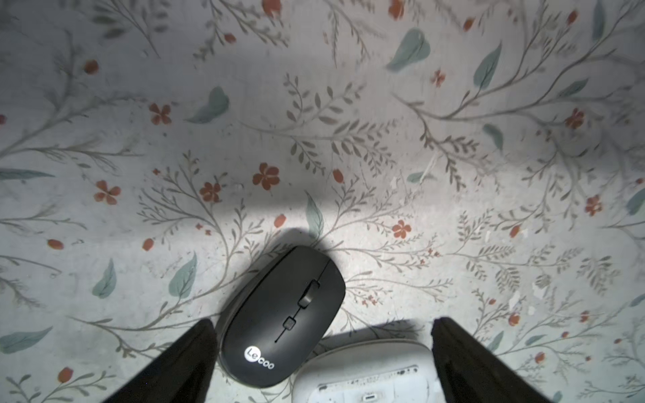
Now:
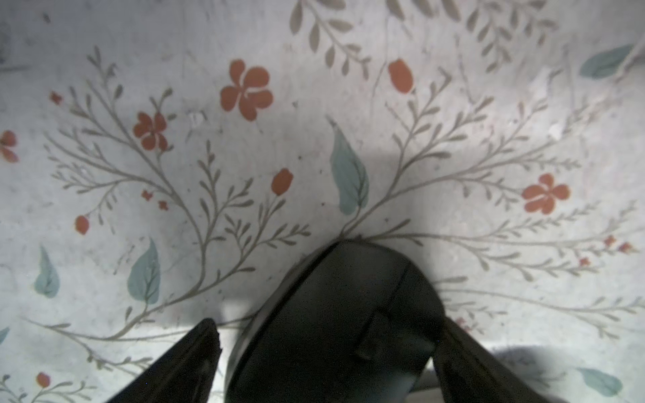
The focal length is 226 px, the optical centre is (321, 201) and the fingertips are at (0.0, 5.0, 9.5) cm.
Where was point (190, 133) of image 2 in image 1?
[233, 194]
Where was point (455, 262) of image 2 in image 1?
[366, 263]
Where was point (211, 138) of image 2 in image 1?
[244, 197]
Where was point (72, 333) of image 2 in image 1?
[110, 327]
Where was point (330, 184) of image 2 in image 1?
[305, 222]
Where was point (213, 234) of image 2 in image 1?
[236, 249]
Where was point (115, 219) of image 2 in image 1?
[173, 241]
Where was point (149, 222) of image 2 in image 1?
[196, 243]
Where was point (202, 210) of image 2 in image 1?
[232, 235]
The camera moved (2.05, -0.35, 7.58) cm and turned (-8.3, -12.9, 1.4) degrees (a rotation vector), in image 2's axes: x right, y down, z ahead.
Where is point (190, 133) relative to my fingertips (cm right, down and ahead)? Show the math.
In image 1: (233, 194)
Lens distortion: small
With the camera's turn undone = (233, 194) rotated by (8.3, 12.9, -1.4) degrees = (286, 164)
Parallax in x = 286 - 190 = 96 px
Pixels from centre = 286 - 321 = -35 px
Depth = (focal length * move right - pixels from centre * move ahead) / parallax = (226 * 2.05 - (-35) * 7.58) / 96 = (463.3 - (-265.3)) / 96 = 728.6 / 96 = 7.6 cm
Right of the camera ~ -4.4 cm
Down from the camera ~ -2.1 cm
Offset = (right, down, depth) - fingertips = (-4.4, -2.1, 7.6) - (0.0, 5.0, 9.5) = (-4.4, -7.1, -1.9) cm
Between the fingers? no
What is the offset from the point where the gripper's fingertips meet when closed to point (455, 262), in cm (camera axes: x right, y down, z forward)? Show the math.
In image 1: (366, 263)
Lens distortion: small
With the camera's turn undone = (366, 263) rotated by (8.3, 12.9, -1.4) degrees = (421, 230)
Parallax in x = 421 - 455 = -34 px
Pixels from centre = 421 - 321 = 100 px
Depth = (focal length * move right - pixels from centre * move ahead) / parallax = (226 * 2.05 - 100 * 7.58) / (-34) = (463.3 - 758) / (-34) = -294.7 / (-34) = 8.7 cm
Right of the camera ~ 5.1 cm
Down from the camera ~ 2.2 cm
Offset = (right, down, depth) - fingertips = (5.1, 2.2, 8.7) - (0.0, 5.0, 9.5) = (5.1, -2.8, -0.8) cm
Between the fingers? no
